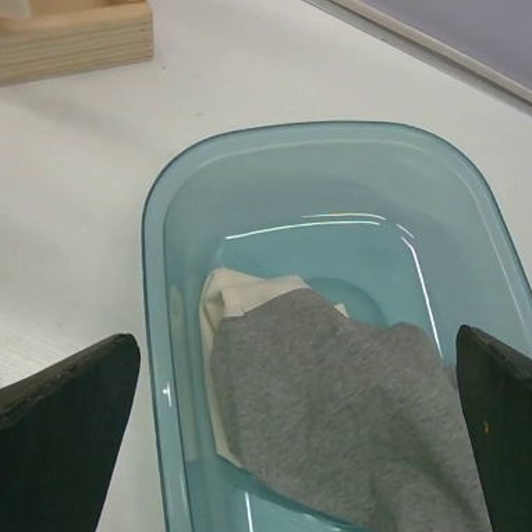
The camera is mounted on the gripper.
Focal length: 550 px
Toward the tub at column 378, row 212, the pale grey cloth at column 341, row 407 must move in the image in this vertical direction: up.
To come in line with the gripper, the pale grey cloth at column 341, row 407 has to travel across the image to the left.
As viewed by the camera, the tub at column 378, row 212 sits, relative to the gripper fingers, on the right.
